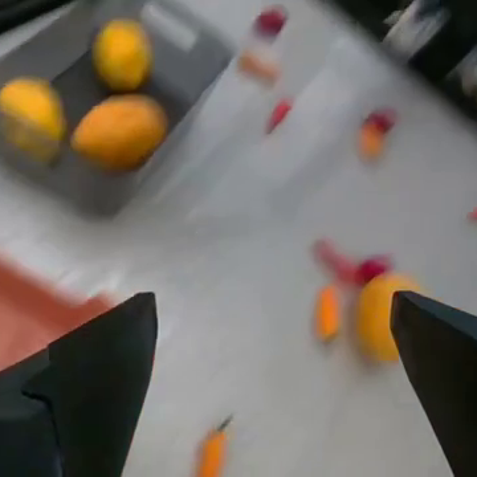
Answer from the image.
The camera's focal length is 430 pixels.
How far are the gripper fingertips from the grey basket at pixel x=192, y=54? Report lengths in inches. Round it. Tell me briefly.
=> roughly 14 inches
